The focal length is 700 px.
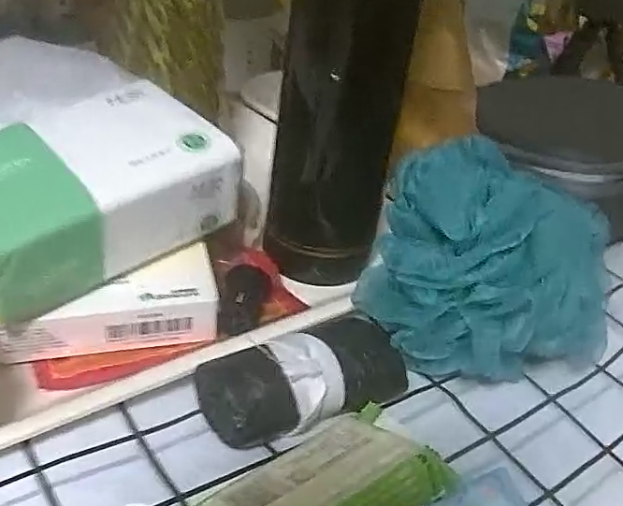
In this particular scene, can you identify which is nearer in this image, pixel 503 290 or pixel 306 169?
pixel 503 290

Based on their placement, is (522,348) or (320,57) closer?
(522,348)

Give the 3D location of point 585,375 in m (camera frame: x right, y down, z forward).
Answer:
(0.148, 0.062, 0.350)

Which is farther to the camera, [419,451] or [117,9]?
[117,9]

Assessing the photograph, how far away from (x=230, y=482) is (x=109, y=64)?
263mm

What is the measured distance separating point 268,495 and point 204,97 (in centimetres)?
27.5

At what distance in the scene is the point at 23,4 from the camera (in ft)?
2.176

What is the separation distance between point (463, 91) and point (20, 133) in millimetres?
245

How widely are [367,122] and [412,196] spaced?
46mm

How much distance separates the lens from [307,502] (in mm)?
234

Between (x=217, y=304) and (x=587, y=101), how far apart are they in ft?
1.100

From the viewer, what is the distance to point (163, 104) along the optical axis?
338mm

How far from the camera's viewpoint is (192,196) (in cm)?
31.4

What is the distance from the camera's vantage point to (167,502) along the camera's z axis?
0.841 feet

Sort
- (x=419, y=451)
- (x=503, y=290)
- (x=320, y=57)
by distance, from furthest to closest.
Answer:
(x=320, y=57) > (x=503, y=290) > (x=419, y=451)

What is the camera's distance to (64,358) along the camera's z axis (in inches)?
12.04

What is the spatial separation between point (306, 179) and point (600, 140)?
204mm

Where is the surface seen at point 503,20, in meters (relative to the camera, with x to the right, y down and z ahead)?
(0.176, -0.219, 0.599)

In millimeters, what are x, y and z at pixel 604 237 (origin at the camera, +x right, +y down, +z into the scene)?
(147, -12, 328)

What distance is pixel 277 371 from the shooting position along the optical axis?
28.0 cm

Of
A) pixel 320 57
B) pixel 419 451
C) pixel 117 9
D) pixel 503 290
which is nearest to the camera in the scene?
pixel 419 451

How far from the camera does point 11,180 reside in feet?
0.923

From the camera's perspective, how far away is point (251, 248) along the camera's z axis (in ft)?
1.288
